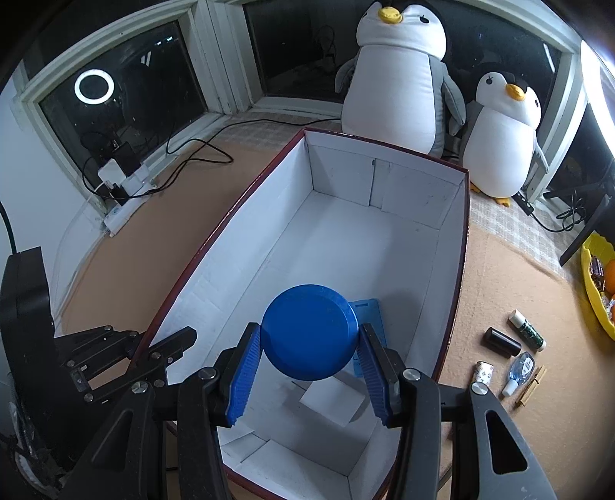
**Question:** Find the depth of the blue disc at column 309, row 342. Give it in m. Just the number.
**Answer:** 0.110

**Question:** What is the distance between the camera and the spot at pixel column 502, row 333? Give it in m. Just the number.
**Answer:** 0.189

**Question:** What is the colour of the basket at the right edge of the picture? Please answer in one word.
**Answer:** Yellow

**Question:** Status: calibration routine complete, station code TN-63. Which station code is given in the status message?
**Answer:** The station code given is TN-63.

**Question:** depth of the white-lined box at column 346, row 246
Give it in m. Just the number.
**Answer:** 0.276

**Question:** distance from camera to the spot at pixel column 167, row 197? Give it in m. Just the number.
**Answer:** 0.371

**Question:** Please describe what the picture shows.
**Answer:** A gripper holds a round blue object above an open box with a white interior, with two plush penguins by the windows and several small items on the surface to the right.

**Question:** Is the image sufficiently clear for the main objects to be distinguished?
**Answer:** Yes, the image is clear enough for the main objects to be distinguished.

